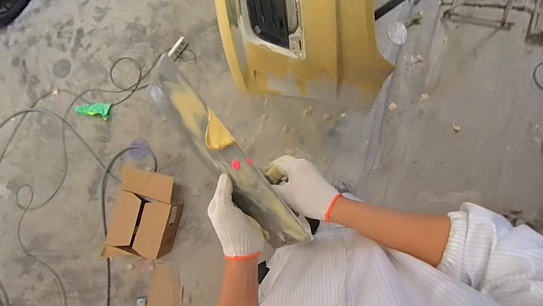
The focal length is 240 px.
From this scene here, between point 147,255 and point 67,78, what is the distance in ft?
4.490

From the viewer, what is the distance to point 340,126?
1.471 meters

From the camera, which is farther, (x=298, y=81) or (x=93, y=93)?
(x=93, y=93)

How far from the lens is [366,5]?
60.7cm

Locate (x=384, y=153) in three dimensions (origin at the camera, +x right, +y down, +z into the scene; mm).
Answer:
(682, 3, 1448)

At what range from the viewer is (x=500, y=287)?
0.843 ft

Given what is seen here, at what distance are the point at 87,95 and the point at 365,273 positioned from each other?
2007 mm

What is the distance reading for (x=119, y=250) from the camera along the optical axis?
53.38 inches

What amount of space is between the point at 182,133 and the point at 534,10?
211.6 centimetres

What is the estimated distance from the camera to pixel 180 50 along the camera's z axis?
1.624 meters

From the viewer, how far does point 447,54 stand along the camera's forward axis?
149.9cm

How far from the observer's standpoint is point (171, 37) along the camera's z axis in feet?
5.525

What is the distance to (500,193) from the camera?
129.0 centimetres

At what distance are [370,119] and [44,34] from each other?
8.050ft

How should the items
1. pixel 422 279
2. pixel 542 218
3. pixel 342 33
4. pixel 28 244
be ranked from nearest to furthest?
pixel 422 279 < pixel 342 33 < pixel 542 218 < pixel 28 244

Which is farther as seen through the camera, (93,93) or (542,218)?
(93,93)

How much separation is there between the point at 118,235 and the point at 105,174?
44.9 centimetres

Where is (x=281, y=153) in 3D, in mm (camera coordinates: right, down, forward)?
(64, 1, 1487)

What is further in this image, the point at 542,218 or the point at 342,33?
the point at 542,218

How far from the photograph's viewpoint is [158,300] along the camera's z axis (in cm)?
141.2

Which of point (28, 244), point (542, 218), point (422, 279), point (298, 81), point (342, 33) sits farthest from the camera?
point (28, 244)

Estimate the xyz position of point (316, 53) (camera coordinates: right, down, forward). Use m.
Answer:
(0.123, -0.273, 0.658)

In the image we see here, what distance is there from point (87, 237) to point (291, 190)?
170.7cm
